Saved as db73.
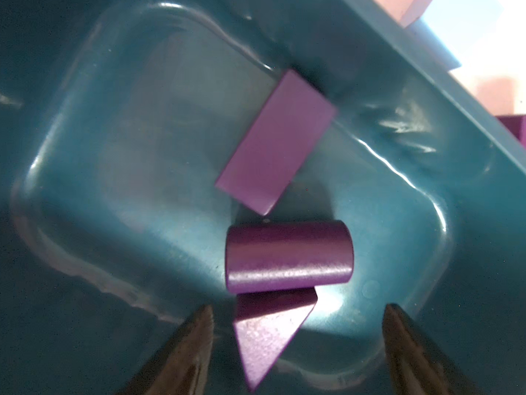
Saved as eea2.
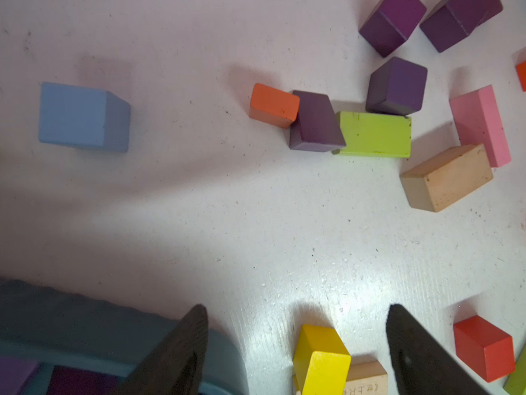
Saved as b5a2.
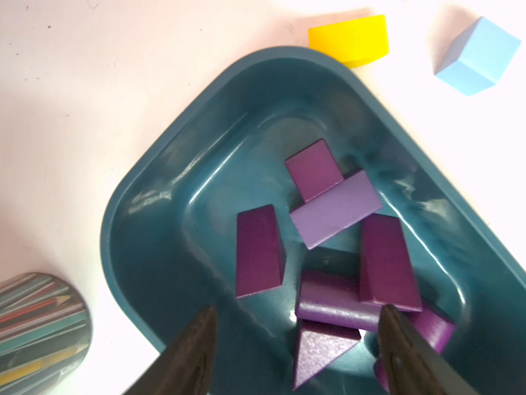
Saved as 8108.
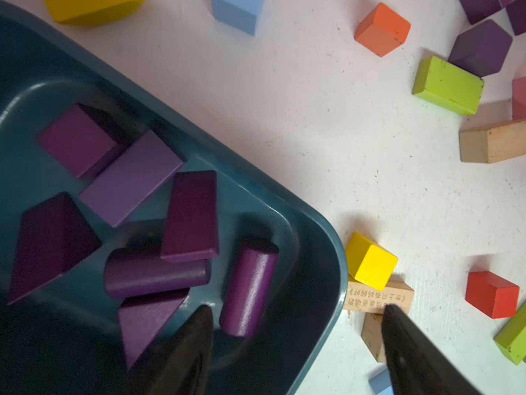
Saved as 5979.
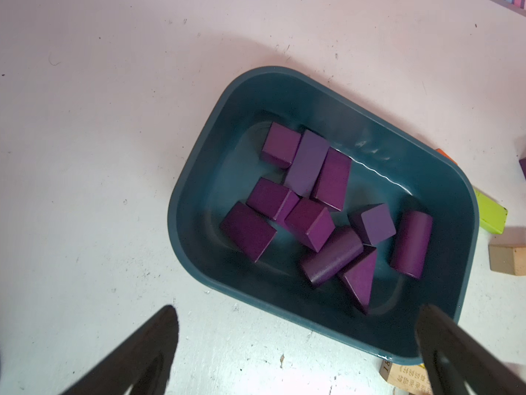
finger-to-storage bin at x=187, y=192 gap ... 12 centimetres
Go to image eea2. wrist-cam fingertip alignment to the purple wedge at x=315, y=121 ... 1 centimetre right and 5 centimetres up
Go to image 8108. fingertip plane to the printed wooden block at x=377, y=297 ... 9 centimetres
